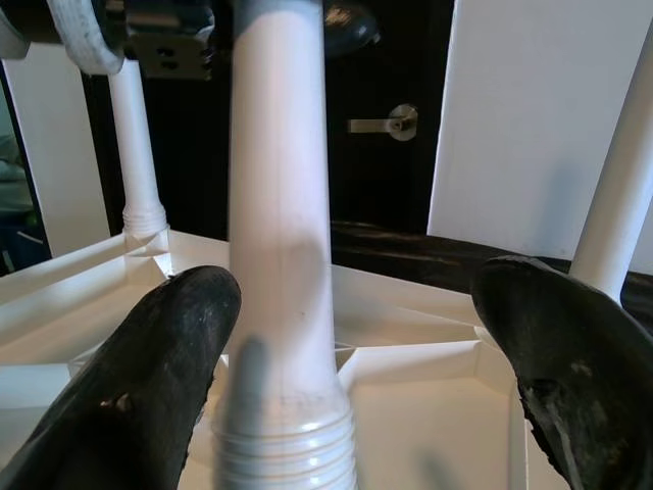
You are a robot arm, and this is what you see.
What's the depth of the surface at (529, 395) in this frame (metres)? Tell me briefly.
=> The depth is 0.079 meters.
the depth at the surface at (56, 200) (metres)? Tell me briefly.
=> Somewhere near 0.862 meters.
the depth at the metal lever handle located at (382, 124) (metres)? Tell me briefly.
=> I'd estimate 0.667 meters.
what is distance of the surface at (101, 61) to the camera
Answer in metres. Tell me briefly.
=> Roughly 0.136 meters.
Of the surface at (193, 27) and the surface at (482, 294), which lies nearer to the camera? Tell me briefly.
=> The surface at (482, 294) is closer to the camera.
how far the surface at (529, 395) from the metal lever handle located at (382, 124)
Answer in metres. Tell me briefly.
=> 0.629 meters
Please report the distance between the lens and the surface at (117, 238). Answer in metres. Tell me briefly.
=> It's about 0.475 meters away.
